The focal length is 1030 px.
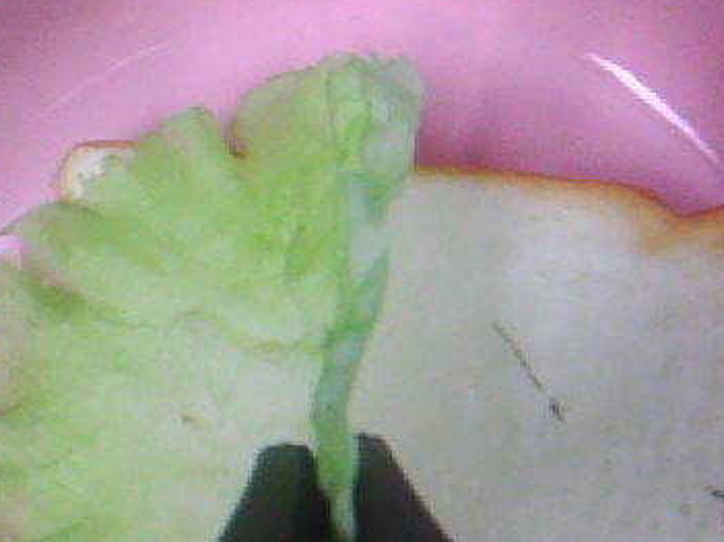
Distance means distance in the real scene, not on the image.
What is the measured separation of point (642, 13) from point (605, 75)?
0.49 inches

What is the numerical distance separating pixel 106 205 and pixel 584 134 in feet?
0.28

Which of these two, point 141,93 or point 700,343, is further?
point 141,93

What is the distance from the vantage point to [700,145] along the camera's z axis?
7.02 inches

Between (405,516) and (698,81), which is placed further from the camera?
(698,81)

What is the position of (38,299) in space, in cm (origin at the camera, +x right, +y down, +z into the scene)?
(-5.2, 0.5, 16.2)

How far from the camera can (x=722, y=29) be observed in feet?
0.55

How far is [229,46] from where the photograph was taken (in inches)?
7.46

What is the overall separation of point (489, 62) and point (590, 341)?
55mm

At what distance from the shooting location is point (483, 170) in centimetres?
17.0

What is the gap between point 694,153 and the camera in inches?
7.03

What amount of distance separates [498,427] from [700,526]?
1.30 inches

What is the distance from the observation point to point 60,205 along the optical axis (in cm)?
16.6

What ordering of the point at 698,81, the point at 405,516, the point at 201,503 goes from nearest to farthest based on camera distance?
the point at 405,516, the point at 201,503, the point at 698,81

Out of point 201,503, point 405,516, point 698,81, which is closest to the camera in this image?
point 405,516

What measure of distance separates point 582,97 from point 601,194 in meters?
0.02

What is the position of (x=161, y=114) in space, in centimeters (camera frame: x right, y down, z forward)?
(-3.7, -2.9, 19.0)

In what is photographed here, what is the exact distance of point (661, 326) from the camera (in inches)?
6.46

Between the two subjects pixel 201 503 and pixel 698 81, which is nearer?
pixel 201 503

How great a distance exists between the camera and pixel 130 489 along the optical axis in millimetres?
154

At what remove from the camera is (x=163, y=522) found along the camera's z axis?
152 mm

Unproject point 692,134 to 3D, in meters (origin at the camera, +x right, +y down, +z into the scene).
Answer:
(0.056, -0.023, 0.179)

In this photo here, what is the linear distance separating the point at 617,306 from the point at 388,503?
0.249ft
